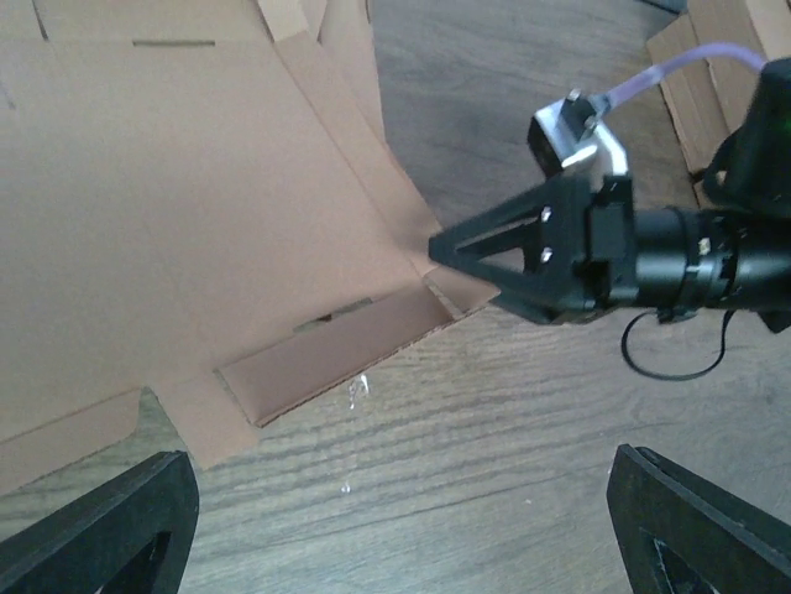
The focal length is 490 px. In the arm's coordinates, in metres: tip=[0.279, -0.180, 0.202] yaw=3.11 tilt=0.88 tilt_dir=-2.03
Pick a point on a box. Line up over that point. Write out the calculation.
Box: at (210, 198)
Spot straight below the gripper: (245, 477)
Offset right in the image ≈ -0.038 m
Offset up in the image ≈ 0.143 m
Image right, in the arm's axes = (cos(yaw), sin(yaw)) = (cos(3.11), sin(3.11)) = (-1.000, 0.032)
Image up, in the arm's axes = (-sin(yaw), cos(yaw)) = (-0.032, -1.000)
Move = offset right * image right + offset up * image up = -0.038 * (-1.000, 0.032) + 0.143 * (-0.032, -1.000) = (0.033, -0.144) m
Goal = tip + move = (0.279, -0.180) + (0.033, -0.144) = (0.312, -0.324) m
Length of the move = sqrt(0.033^2 + (-0.144)^2) = 0.148 m
Lined up before the move (within 0.02 m)? 0.148 >= 0.02, so no
